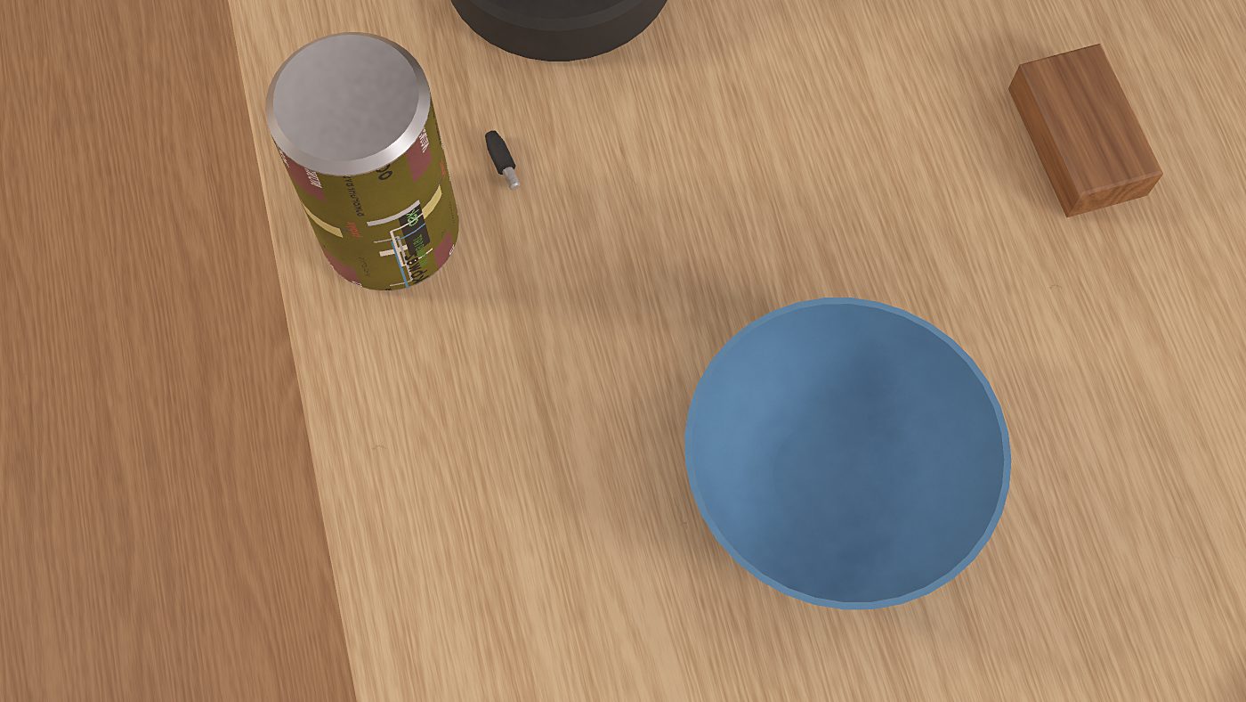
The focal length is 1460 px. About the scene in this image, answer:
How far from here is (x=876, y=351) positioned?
647mm

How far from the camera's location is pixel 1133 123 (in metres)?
0.688

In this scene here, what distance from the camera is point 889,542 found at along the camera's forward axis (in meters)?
0.634

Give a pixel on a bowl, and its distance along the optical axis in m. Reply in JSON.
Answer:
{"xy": [847, 453], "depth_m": 0.651}

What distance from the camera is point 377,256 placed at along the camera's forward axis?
2.109 ft

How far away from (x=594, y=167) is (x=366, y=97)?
155 millimetres

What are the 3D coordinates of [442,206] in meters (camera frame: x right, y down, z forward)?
(-0.080, -0.064, 0.644)

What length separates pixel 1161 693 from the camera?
0.617 meters

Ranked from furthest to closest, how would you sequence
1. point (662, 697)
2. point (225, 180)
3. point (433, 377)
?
point (225, 180)
point (433, 377)
point (662, 697)

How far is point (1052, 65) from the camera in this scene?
70.0 centimetres

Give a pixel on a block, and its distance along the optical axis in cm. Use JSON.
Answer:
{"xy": [1084, 130], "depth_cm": 68.7}

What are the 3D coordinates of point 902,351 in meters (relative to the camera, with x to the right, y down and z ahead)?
(0.123, 0.000, 0.643)

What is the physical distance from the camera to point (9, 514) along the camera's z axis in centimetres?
159.1

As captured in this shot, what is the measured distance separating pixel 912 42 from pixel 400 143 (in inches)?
11.48

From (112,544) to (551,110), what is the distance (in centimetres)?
105.7

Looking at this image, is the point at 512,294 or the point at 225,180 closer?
the point at 512,294

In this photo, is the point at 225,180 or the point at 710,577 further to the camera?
the point at 225,180

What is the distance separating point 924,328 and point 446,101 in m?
0.262

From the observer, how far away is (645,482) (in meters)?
0.650
